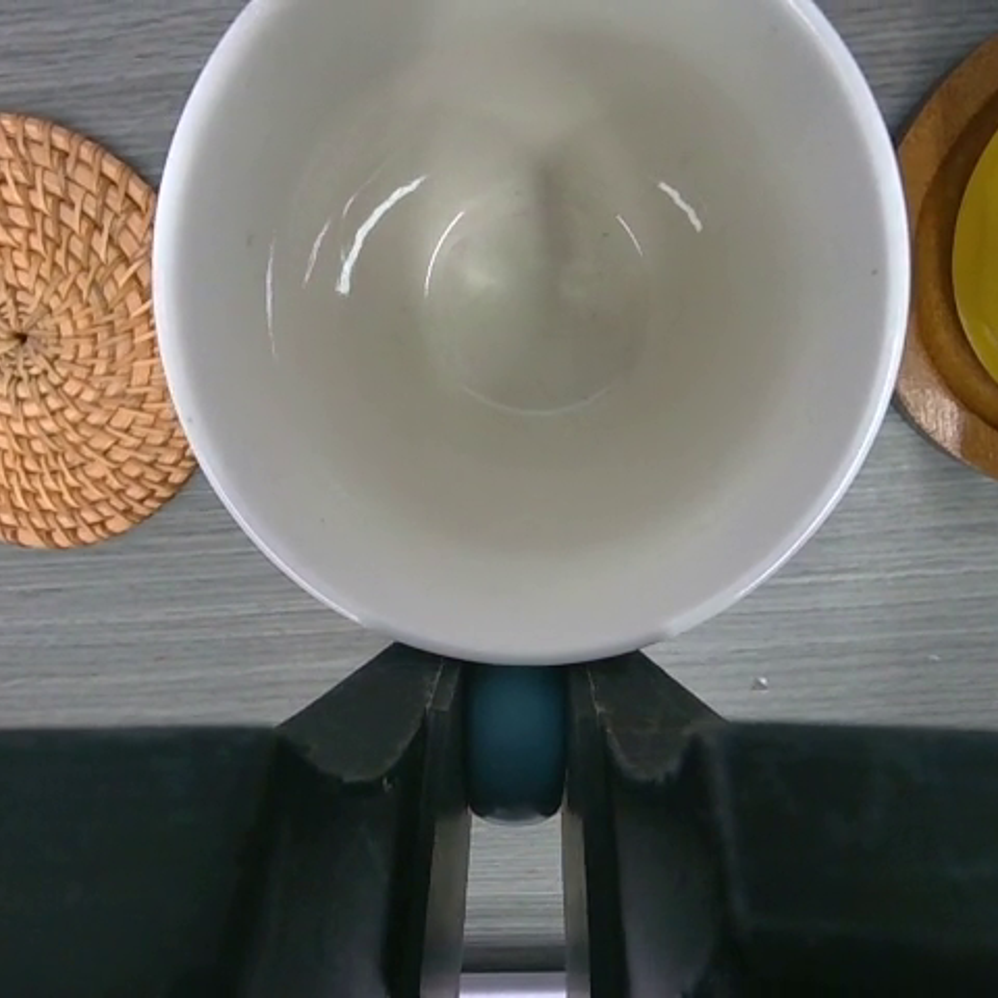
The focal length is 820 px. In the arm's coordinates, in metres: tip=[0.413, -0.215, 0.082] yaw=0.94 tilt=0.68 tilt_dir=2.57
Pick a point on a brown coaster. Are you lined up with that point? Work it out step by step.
Brown coaster: pixel (13, 394)
Where the gripper would land if lowered vertically: (511, 594)
Error right in the image ~ -0.130 m
Error up in the image ~ 0.030 m
Image right, in the arm's axes = (cos(yaw), sin(yaw)) = (cos(0.94), sin(0.94)) = (0.590, 0.808)
Image up, in the arm's axes = (-sin(yaw), cos(yaw)) = (-0.808, 0.590)
Move = error right * image right + error up * image up = -0.130 * (0.590, 0.808) + 0.030 * (-0.808, 0.590) = (-0.101, -0.087) m
Goal = tip + move = (0.413, -0.215) + (-0.101, -0.087) = (0.312, -0.302) m
Distance to move = sqrt((-0.101)**2 + (-0.087)**2) = 0.133 m
Lined up (within 0.02 m)? 0.133 >= 0.02, so no
